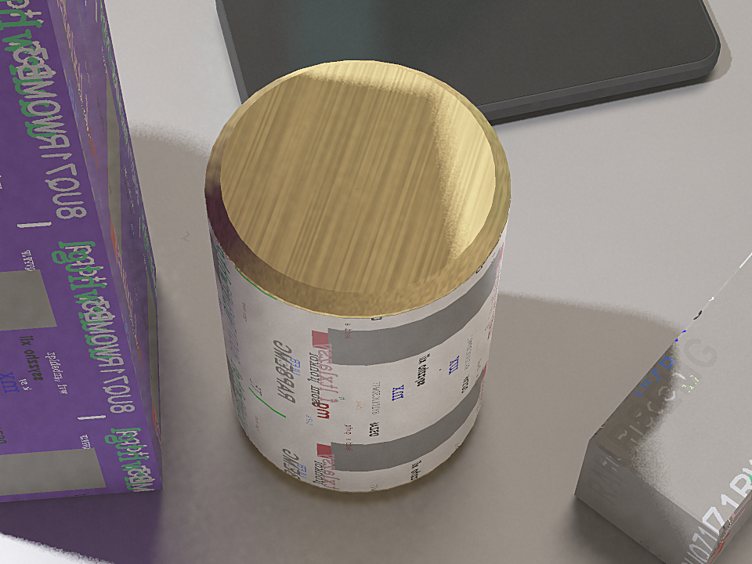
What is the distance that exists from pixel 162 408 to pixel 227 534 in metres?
0.044

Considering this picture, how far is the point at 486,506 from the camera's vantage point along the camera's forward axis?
49.3 centimetres

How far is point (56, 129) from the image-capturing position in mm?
341

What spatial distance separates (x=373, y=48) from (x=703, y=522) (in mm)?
198

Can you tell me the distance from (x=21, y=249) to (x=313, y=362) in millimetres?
82

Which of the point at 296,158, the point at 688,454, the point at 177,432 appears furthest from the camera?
the point at 177,432

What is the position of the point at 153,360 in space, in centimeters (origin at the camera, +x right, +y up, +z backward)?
(-6.3, -2.2, -49.5)

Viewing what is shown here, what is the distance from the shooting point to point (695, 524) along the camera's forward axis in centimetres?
45.4

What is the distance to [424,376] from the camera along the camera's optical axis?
0.437 meters

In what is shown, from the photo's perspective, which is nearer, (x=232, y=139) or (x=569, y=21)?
(x=232, y=139)

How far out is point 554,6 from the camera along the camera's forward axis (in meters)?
0.574

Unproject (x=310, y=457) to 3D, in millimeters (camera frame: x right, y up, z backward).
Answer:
(-18, -48, -475)

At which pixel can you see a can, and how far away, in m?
(357, 269), 0.404 m

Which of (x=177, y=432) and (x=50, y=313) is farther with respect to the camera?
(x=177, y=432)

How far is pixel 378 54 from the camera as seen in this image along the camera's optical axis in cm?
56.3

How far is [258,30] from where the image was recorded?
56.7 centimetres

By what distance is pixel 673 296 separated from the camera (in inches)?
20.79

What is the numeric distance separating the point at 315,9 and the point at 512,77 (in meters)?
0.069
